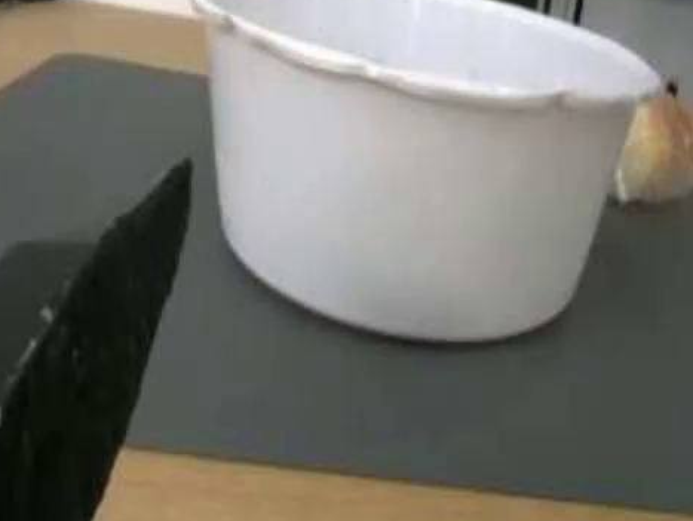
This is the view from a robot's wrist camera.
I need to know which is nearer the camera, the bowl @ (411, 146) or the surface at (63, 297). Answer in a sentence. The surface at (63, 297) is closer to the camera.
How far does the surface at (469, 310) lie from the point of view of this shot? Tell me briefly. Close to 294 mm.
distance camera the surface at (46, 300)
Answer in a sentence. It's roughly 92 mm from the lens.
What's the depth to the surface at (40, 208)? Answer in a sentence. The camera is 362 mm from the surface at (40, 208).
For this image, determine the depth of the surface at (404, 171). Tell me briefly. Around 264 mm.
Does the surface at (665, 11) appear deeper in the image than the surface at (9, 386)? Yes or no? yes
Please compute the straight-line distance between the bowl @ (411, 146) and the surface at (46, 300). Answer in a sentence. I get 181 mm.
